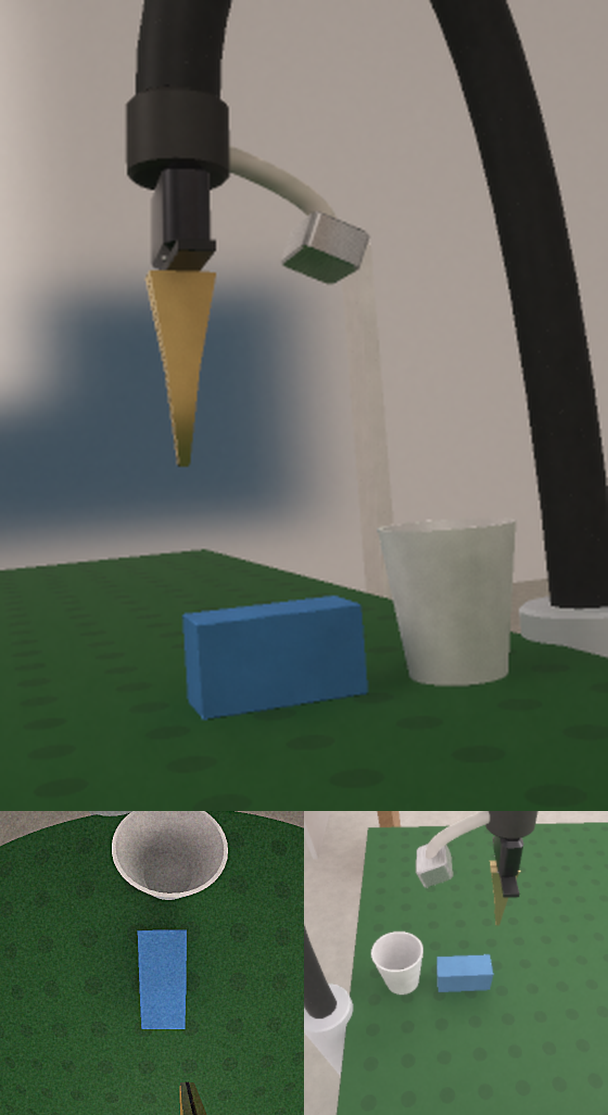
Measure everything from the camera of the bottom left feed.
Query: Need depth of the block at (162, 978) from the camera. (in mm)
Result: 196 mm
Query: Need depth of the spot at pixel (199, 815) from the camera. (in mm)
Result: 144 mm
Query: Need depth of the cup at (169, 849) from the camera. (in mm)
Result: 216 mm
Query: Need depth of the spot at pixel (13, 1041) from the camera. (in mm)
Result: 269 mm
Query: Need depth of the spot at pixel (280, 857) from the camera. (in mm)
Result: 219 mm
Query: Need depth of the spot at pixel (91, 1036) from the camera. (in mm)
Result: 260 mm
